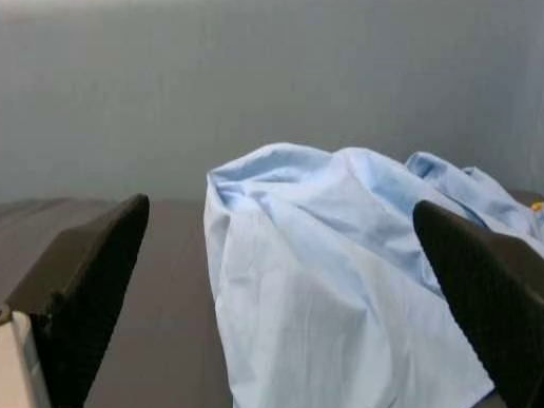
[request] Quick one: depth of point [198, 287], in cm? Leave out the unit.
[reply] 45.3
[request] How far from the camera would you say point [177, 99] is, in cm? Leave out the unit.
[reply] 73.9
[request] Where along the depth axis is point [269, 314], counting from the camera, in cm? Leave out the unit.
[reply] 33.0
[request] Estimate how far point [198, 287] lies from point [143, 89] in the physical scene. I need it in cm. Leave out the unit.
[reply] 43.0
